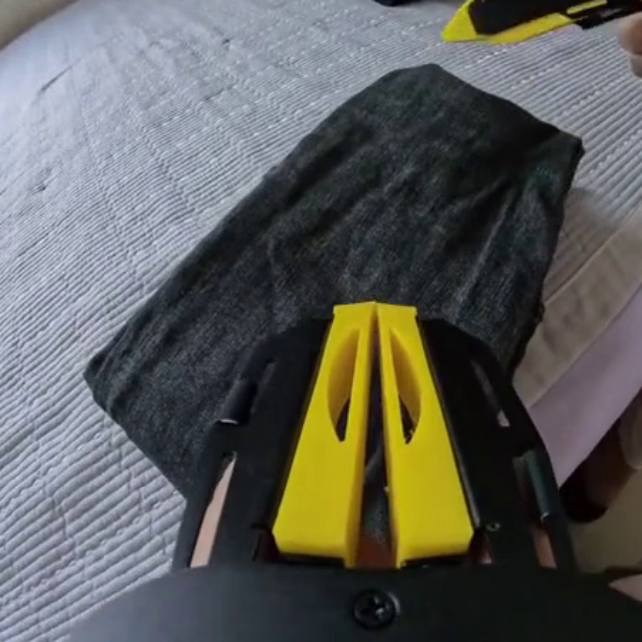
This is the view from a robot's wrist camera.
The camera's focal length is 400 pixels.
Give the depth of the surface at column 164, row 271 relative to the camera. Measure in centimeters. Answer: Around 38.1 cm.
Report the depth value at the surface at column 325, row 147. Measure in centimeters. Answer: Around 31.9 cm.
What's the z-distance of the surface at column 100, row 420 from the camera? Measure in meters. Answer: Around 0.323 m.
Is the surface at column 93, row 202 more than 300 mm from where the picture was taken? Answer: Yep.
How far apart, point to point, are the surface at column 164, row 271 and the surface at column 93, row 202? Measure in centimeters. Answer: Around 21.1 cm.
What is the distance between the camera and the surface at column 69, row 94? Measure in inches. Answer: Around 28.8 in.
